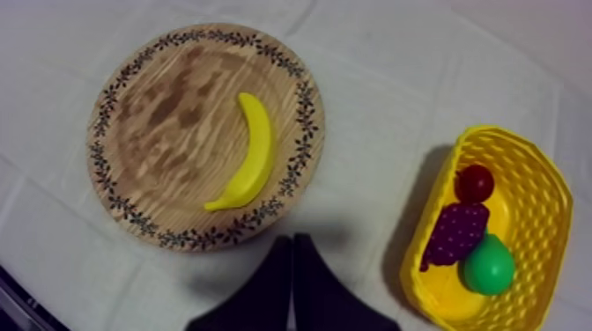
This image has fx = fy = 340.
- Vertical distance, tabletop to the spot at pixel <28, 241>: 0.0 inches.
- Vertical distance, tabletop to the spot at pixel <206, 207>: 0.9 inches.
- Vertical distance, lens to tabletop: 14.9 inches.
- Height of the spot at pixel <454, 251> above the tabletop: 1.7 inches.
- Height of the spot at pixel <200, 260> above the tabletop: 0.0 inches.
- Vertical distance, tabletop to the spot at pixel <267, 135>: 1.6 inches.
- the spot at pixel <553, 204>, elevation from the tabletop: 2.8 inches.
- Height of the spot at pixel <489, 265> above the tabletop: 1.9 inches.
